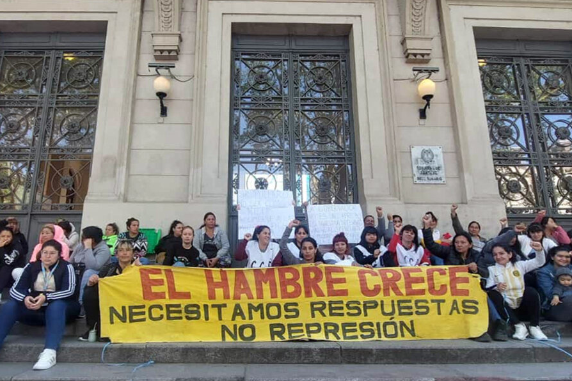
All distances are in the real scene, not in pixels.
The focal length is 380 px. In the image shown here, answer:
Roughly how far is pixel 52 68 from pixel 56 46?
66cm

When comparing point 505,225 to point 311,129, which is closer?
point 505,225

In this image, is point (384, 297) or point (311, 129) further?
point (311, 129)

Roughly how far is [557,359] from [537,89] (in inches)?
318

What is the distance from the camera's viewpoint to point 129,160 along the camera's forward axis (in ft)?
28.7

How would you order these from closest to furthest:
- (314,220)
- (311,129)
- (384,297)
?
(384,297)
(314,220)
(311,129)

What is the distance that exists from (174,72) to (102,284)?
5796 mm

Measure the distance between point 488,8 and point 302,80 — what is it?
537 cm

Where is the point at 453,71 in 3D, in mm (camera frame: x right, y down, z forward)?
(4208, -2983, 9428)

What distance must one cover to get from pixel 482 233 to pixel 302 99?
534 cm

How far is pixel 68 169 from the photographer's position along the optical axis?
30.3 feet

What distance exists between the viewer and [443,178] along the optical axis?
29.0 feet

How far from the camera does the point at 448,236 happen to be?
25.6 feet

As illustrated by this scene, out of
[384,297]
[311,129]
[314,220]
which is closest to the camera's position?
[384,297]

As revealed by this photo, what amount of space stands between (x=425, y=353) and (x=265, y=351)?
2024 millimetres

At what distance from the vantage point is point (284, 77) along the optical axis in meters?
9.97

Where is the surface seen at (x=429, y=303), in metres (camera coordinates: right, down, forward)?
(2.07, 1.63, 5.44)

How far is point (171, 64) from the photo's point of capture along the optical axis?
364 inches

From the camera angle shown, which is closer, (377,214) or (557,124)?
(377,214)

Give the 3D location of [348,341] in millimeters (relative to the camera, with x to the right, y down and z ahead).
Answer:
(850, 2046, 5141)

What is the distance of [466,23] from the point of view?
9.88 metres

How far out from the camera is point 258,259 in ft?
21.4

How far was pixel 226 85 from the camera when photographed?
9.29m
